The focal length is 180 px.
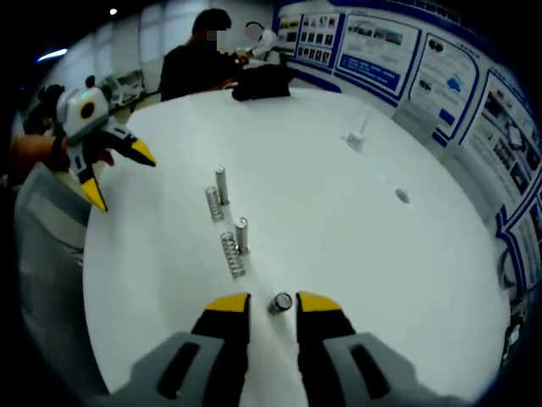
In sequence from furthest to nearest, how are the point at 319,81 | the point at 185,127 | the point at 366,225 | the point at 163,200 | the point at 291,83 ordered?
the point at 291,83, the point at 319,81, the point at 185,127, the point at 366,225, the point at 163,200

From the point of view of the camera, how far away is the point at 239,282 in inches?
6.99

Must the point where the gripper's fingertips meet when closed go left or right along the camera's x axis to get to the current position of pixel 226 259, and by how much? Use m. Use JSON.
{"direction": "left", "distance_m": 0.058}

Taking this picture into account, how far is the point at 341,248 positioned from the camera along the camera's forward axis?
0.22 metres

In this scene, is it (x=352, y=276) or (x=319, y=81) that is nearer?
(x=352, y=276)

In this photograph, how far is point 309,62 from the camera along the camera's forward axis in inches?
91.52

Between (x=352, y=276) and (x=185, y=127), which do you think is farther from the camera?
(x=185, y=127)

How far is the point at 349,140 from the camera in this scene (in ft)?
1.23

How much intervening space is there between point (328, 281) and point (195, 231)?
171 millimetres

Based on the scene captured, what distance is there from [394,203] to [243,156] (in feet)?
0.99

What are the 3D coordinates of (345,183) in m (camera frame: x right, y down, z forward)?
(0.129, -0.047, 0.300)

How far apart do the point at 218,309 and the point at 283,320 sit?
10.4cm

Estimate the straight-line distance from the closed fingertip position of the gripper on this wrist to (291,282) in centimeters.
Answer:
6.4

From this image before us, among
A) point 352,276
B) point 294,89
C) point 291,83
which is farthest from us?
point 291,83

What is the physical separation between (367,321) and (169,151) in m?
0.43

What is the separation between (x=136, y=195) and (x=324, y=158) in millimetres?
353

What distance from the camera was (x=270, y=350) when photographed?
136 millimetres

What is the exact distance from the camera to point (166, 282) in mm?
161

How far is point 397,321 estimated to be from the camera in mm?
156

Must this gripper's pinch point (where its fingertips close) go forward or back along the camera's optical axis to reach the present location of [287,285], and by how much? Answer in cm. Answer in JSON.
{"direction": "forward", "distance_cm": 5.7}

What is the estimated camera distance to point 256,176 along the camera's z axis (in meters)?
0.28

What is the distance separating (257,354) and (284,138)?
1.240ft

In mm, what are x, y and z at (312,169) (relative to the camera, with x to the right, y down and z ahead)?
(68, -73, 310)

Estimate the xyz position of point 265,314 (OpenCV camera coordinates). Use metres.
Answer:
(-0.009, 0.106, 0.160)

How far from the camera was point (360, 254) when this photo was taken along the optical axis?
0.706 feet

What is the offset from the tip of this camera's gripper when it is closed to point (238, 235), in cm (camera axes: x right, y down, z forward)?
(-3.8, -3.8, 4.1)

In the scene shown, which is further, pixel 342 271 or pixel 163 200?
pixel 163 200
